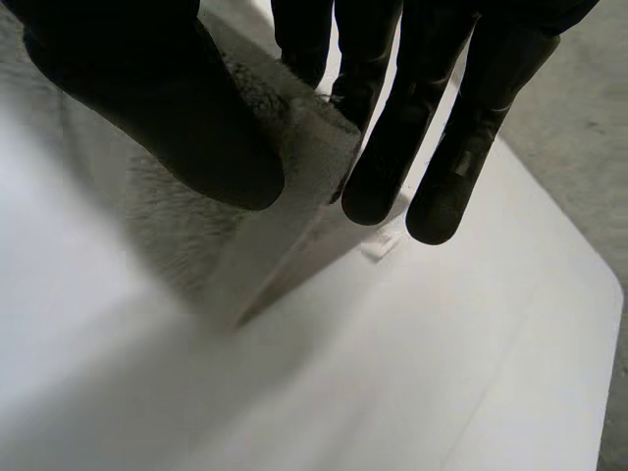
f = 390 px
- i need the depth for the spot at x=566, y=95
- around 574 millimeters
- i need the depth for the spot at x=538, y=223
- around 558 millimeters
- i need the depth for the spot at x=576, y=286
- around 515 millimeters
- i need the depth for the spot at x=553, y=99
- around 587 millimeters
